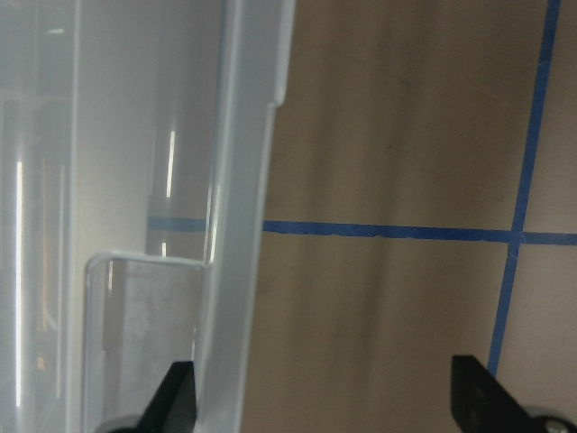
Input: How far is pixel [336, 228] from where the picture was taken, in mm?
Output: It's 330 millimetres away.
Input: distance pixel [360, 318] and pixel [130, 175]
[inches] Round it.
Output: Somewhere around 8 inches.
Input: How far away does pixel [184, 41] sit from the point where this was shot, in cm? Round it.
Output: Roughly 29 centimetres.
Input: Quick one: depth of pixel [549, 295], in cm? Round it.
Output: The depth is 36 centimetres.
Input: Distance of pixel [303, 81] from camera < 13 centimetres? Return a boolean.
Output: False
